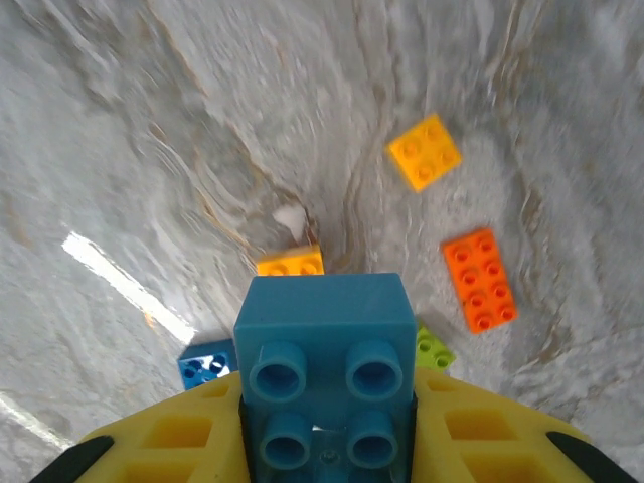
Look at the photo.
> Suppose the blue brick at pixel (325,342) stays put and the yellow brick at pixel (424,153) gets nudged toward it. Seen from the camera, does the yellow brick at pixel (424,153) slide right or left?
left
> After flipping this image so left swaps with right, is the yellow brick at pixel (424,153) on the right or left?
left
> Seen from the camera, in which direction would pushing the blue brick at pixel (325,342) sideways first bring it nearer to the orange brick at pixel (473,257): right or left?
right
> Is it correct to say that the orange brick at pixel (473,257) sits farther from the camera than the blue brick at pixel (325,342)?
yes
